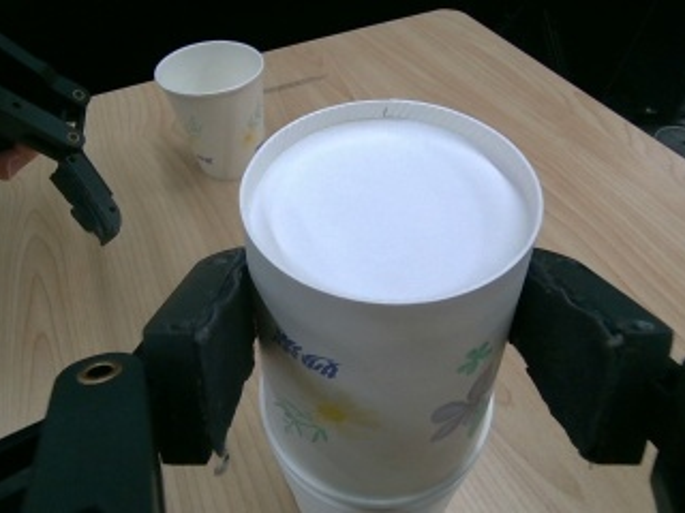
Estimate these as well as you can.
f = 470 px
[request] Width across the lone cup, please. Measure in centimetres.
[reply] I'd estimate 6.0 cm.
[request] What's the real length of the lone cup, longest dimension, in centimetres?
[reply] My estimate is 9.5 cm.
